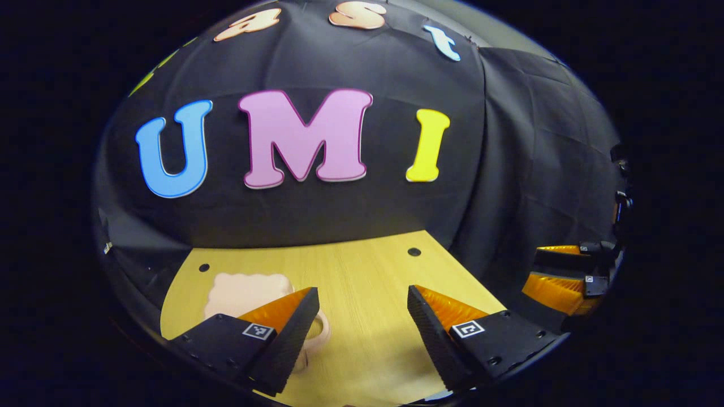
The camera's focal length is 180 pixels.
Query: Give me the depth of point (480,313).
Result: It's about 0.069 m away.
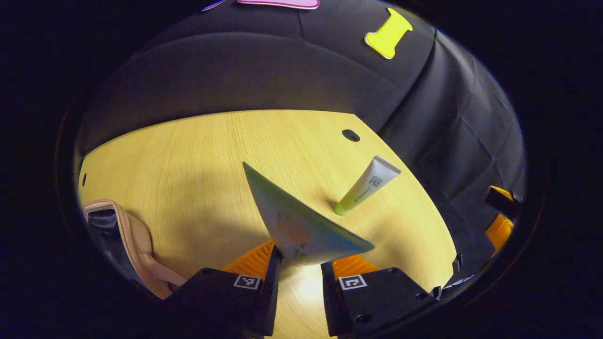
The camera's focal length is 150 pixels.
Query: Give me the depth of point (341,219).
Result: It's about 0.228 m away.
